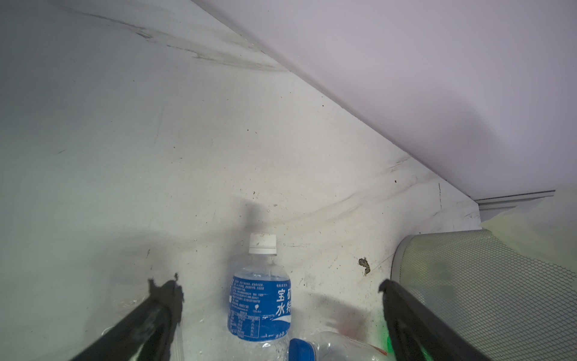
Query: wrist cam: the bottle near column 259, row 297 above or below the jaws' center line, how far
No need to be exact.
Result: Down by 90 mm
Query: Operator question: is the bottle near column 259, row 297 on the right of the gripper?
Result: No
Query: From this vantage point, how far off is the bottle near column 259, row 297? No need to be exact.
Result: About 188 mm
